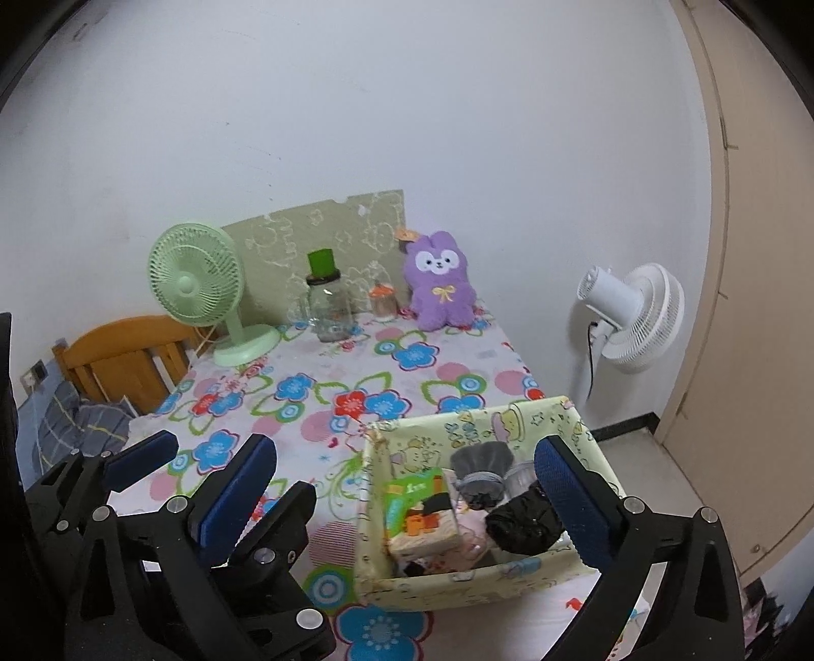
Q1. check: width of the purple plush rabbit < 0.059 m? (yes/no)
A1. no

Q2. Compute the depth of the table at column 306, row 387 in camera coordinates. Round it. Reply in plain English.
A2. It's about 0.52 m away.

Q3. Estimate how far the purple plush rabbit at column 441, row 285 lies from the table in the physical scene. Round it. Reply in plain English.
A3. Approximately 0.33 m.

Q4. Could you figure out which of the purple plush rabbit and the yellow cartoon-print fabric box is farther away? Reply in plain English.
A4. Farther: the purple plush rabbit

